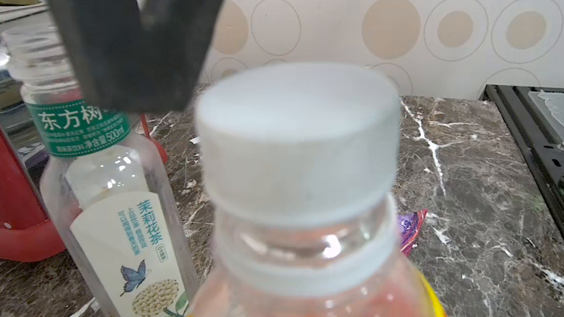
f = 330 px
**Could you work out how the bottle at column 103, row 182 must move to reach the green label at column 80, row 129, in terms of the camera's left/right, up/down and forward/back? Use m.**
0.005 metres to the left, 0.025 metres up, 0.010 metres back

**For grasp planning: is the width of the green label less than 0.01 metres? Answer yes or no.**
no

